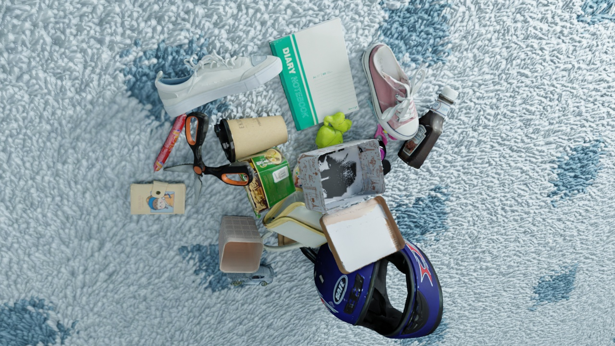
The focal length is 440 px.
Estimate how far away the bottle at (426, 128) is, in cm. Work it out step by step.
Edges: (453, 89), (406, 163)
Actual span parallel to the image plane ~ 20.4 cm
Span in the image = sqrt((453 - 406)**2 + (163 - 89)**2) = 88 px
Depth = focal length * actual span / span in the image = 440 * 20.4 / 88 = 102.0 cm
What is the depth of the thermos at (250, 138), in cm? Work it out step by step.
Edges: (221, 143), (283, 119)
Actual span parallel to the image plane ~ 13.9 cm
Span in the image = sqrt((283 - 221)**2 + (143 - 119)**2) = 66 px
Depth = focal length * actual span / span in the image = 440 * 13.9 / 66 = 92.7 cm
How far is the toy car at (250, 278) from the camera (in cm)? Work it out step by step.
Edges: (226, 275), (273, 275)
Actual span parallel to the image plane ~ 12.0 cm
Span in the image = 273 - 226 = 47 px
Depth = focal length * actual span / span in the image = 440 * 12.0 / 47 = 112.3 cm
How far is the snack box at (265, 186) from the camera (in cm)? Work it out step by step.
Edges: (252, 155), (272, 206)
Actual span parallel to the image plane ~ 11.9 cm
Span in the image = sqrt((272 - 252)**2 + (206 - 155)**2) = 55 px
Depth = focal length * actual span / span in the image = 440 * 11.9 / 55 = 95.2 cm
